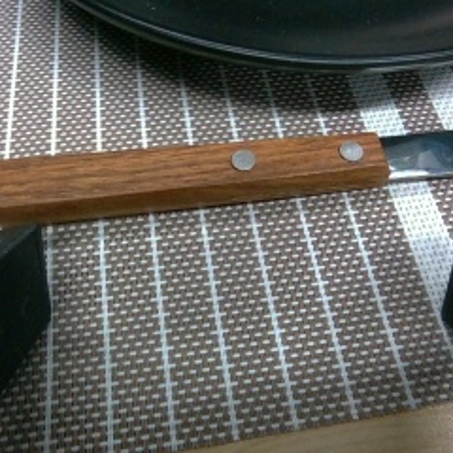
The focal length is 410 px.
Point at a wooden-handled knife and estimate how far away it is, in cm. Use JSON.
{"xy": [67, 187], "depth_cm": 9.6}
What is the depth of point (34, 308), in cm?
7.9
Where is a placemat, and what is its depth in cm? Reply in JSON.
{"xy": [248, 325], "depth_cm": 9.5}
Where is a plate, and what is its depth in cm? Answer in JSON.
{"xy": [342, 34], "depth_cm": 11.1}
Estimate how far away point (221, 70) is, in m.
0.127
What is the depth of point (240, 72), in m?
0.127
